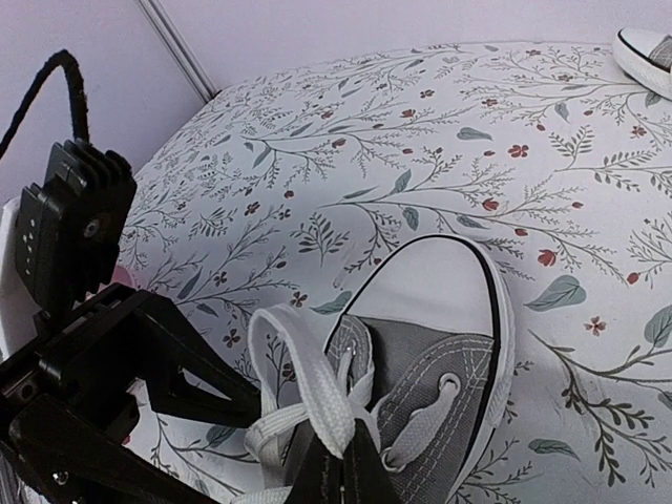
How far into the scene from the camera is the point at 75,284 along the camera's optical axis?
0.110 meters

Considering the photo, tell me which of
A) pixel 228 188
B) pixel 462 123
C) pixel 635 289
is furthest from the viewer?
pixel 228 188

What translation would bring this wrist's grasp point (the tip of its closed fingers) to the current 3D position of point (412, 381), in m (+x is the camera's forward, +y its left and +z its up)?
(0.029, -0.026, 0.004)

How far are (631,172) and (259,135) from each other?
399 millimetres

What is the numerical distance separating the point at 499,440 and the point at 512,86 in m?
0.309

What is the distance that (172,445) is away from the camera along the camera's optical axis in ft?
0.633

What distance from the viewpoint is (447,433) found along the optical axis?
0.346 ft

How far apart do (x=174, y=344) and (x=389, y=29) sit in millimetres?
482

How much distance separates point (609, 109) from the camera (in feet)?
0.740

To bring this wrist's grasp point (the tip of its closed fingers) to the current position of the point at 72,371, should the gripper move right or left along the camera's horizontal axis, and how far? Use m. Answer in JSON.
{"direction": "left", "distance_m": 0.104}

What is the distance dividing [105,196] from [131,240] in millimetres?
356

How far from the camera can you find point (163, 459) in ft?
0.617

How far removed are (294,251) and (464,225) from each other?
123 millimetres

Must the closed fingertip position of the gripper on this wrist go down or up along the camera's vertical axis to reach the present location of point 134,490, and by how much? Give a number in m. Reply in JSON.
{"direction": "down", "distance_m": 0.026}

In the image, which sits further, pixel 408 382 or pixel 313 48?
pixel 313 48

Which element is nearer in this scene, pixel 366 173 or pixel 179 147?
pixel 366 173

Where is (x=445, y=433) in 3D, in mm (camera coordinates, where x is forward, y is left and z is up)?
(105, -36, -61)

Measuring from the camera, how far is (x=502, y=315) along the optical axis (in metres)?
0.134

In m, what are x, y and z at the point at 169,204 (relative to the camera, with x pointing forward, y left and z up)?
(0.418, 0.213, 0.058)

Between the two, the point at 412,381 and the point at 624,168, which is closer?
the point at 412,381

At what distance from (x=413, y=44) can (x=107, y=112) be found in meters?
0.569

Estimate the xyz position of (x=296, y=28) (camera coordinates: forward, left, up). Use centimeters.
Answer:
(50.4, 6.6, 35.9)

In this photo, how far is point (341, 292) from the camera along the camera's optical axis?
22.3 cm

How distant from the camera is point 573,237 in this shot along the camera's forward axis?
17.7cm

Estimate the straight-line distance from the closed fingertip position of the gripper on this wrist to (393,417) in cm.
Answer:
2.7

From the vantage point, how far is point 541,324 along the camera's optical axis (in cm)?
15.7

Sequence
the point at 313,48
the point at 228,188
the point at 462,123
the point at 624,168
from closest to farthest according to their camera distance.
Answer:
the point at 624,168
the point at 462,123
the point at 228,188
the point at 313,48
